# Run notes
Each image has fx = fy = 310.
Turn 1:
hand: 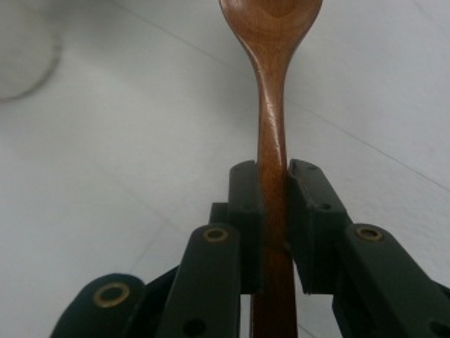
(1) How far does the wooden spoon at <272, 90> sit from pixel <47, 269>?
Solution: roughly 0.156 meters
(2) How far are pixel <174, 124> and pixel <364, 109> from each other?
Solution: roughly 0.105 meters
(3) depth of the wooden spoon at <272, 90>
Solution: roughly 0.109 meters
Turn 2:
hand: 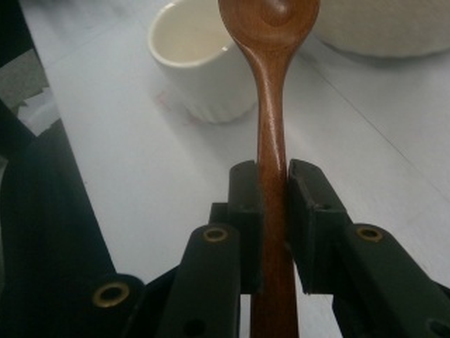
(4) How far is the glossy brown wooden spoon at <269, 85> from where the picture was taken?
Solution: roughly 0.112 meters
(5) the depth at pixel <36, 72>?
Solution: roughly 1.121 meters
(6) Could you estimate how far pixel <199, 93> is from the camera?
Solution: roughly 0.194 meters
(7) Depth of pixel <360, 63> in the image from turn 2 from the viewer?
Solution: roughly 0.220 meters
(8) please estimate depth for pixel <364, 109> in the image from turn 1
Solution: roughly 0.158 meters
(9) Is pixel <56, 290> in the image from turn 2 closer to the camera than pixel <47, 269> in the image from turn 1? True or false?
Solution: false
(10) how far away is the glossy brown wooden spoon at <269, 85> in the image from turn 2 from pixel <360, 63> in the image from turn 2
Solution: roughly 0.146 meters
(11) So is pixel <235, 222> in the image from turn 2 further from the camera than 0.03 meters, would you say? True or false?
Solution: true
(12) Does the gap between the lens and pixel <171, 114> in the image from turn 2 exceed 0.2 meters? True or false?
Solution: true
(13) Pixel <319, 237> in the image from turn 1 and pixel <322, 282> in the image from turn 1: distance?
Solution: roughly 0.012 meters
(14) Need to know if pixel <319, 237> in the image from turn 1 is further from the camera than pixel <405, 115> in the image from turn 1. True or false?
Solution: false
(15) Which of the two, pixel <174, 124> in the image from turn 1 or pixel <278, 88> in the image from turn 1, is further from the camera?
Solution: pixel <174, 124> in the image from turn 1
